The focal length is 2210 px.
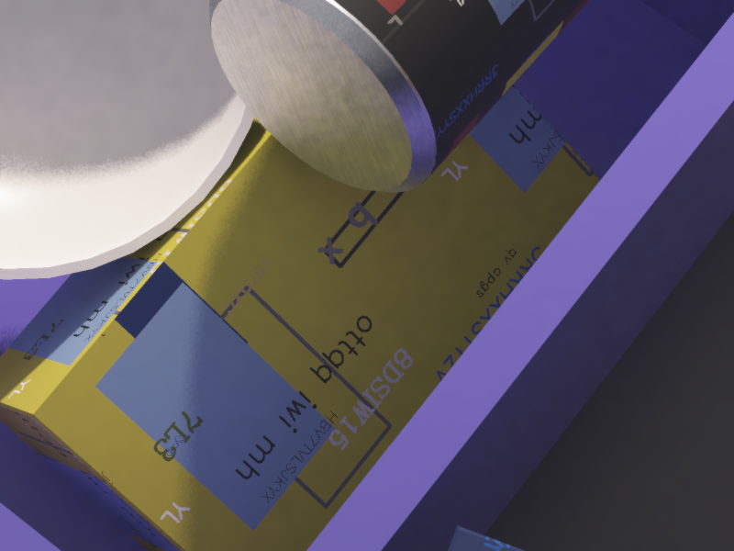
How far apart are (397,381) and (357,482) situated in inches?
1.23

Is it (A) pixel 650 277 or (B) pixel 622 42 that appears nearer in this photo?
(A) pixel 650 277

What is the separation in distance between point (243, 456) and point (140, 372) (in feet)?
0.129

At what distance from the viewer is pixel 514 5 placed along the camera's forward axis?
0.562 meters

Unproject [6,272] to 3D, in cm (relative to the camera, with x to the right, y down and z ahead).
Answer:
(-9.9, -0.1, 60.8)

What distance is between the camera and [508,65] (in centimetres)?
56.9

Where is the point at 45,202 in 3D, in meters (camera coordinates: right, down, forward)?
(-0.093, -0.021, 0.641)

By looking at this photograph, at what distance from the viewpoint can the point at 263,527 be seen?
24.43 inches

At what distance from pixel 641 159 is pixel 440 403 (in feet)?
0.260

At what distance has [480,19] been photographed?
554 millimetres

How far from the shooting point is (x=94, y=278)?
0.636 meters

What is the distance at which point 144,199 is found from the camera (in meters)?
0.633

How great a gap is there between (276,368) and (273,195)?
0.049 metres

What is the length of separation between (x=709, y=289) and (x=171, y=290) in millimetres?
193

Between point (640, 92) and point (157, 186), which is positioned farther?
point (640, 92)

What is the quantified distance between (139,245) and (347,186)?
62 millimetres

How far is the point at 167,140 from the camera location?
641 mm

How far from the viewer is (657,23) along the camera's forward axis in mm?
735

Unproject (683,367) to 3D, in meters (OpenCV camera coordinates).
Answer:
(0.100, 0.029, 0.699)

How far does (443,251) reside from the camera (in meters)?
0.641

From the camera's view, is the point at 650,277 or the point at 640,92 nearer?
the point at 650,277
